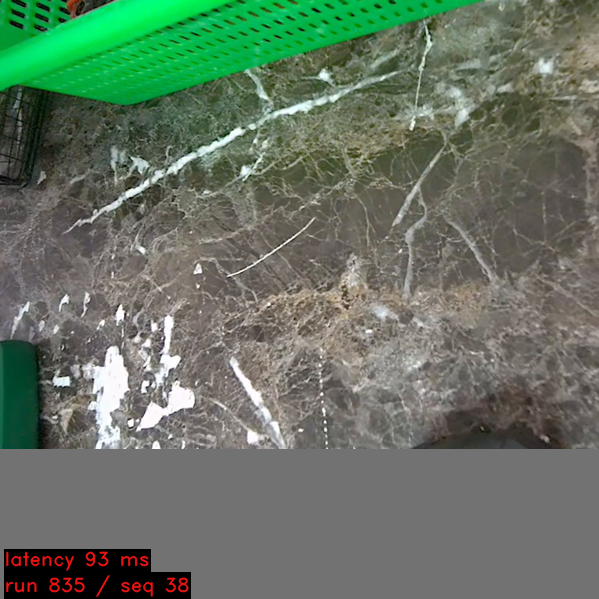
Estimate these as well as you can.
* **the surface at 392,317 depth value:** 22.4 cm
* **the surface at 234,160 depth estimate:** 31.0 cm
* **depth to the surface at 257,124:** 30.3 cm
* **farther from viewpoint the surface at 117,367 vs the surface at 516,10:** the surface at 117,367
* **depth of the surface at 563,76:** 18.8 cm
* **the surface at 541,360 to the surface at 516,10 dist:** 15.4 cm
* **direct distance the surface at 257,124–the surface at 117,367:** 17.1 cm
